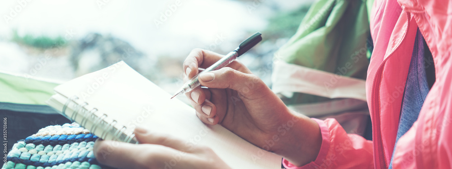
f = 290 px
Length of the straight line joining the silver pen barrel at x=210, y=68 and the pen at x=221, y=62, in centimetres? ~2.1 cm
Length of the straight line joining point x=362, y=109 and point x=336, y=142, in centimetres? ~17.0 cm
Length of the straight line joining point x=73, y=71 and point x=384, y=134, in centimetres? ~42.3 cm
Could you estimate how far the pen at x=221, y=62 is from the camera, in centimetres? The camera is 37.2 cm from the pen at x=221, y=62.
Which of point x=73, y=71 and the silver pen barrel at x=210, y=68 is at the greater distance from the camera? point x=73, y=71
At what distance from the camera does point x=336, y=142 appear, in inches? Roughly 15.1 in from the viewpoint.
